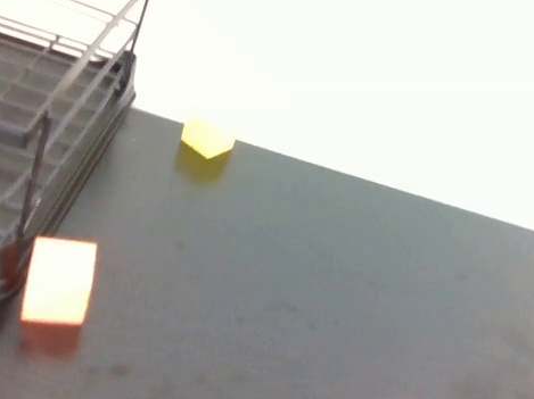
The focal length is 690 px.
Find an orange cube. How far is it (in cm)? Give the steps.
Pixel: (60, 279)
Opposite edges: (53, 323), (65, 240)
Apparent size = sqrt((65 - 53)^2 + (323 - 240)^2) = 84 px
Actual size: about 5.1 cm
Distance = focal length * actual size / apparent size = 690 * 5.1 / 84 = 41.9 cm
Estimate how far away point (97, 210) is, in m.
0.519
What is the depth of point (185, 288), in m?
0.488
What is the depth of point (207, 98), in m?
0.663
